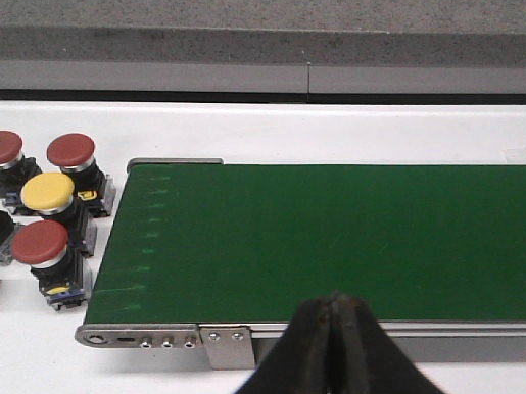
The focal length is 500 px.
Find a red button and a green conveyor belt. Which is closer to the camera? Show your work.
Red button: at (72, 150), depth ≈ 41.9 cm
Green conveyor belt: at (214, 242), depth ≈ 37.5 cm
Depths: 37.5 < 41.9
Closer to the camera: green conveyor belt
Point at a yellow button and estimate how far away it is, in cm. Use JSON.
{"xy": [46, 191], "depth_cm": 39.0}
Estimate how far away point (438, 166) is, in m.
0.430
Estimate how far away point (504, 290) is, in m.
0.356
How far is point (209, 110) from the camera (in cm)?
56.5
